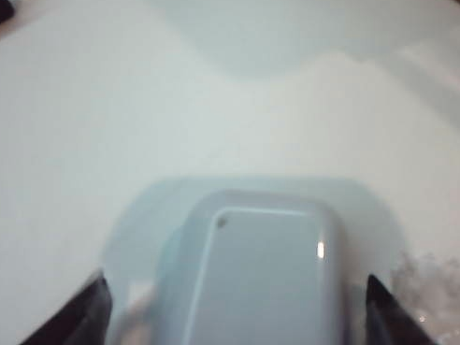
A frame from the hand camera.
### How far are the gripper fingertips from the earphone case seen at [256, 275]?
6 millimeters away.

